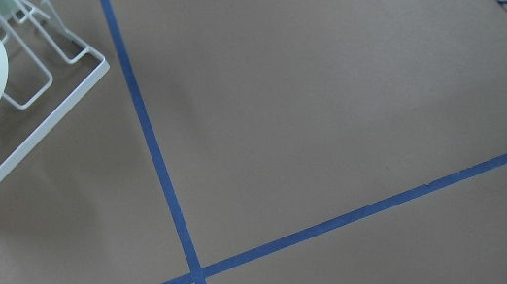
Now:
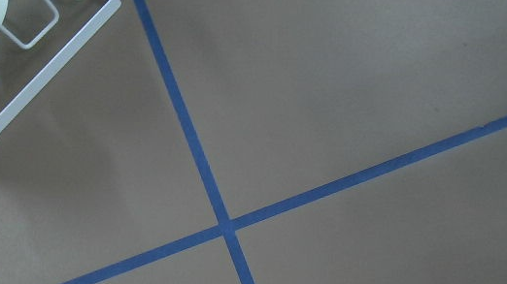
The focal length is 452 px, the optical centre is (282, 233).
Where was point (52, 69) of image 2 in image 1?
[45, 129]
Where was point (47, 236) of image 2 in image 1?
[36, 282]
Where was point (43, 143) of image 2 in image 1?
[35, 197]
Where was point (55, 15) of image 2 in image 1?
[49, 79]
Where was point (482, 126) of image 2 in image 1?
[428, 184]
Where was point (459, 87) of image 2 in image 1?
[409, 149]
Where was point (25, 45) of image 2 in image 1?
[21, 106]
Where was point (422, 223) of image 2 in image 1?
[373, 272]
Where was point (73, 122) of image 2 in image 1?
[62, 177]
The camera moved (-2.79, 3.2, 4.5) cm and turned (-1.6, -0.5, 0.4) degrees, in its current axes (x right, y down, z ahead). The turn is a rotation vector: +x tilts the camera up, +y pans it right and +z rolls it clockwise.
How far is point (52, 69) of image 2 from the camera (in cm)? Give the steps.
Same point in image 1: (45, 129)
Lens distortion: small
Corrected for the turn = (45, 129) rotated by (1.6, 0.5, -0.4) degrees = (48, 118)
Parallax in y = 118 - 69 = 49 px
Pixels from centre = 118 - 233 = -115 px
Depth = (focal length * move down - pixels from centre * move ahead) / parallax = (452 * 3.2 - (-115) * 4.5) / 49 = (1446.4 - (-517.5)) / 49 = 1963.9 / 49 = 40.1 cm
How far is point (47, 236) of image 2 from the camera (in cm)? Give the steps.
Same point in image 1: (36, 282)
Lens distortion: small
Corrected for the turn = (36, 282) rotated by (1.6, 0.5, -0.4) degrees = (42, 271)
Parallax in y = 271 - 236 = 35 px
Pixels from centre = 271 - 233 = 38 px
Depth = (focal length * move down - pixels from centre * move ahead) / parallax = (452 * 3.2 - 38 * 4.5) / 35 = (1446.4 - 171) / 35 = 1275.4 / 35 = 36.4 cm
